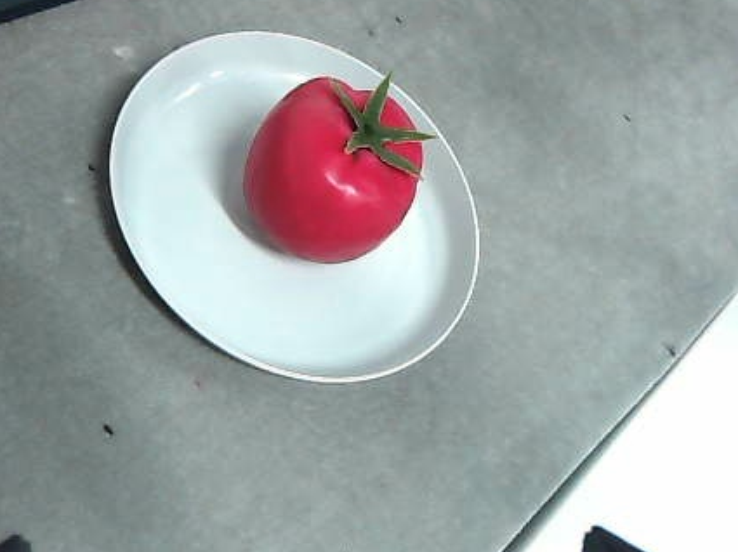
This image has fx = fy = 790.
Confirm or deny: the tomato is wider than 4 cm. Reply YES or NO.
YES
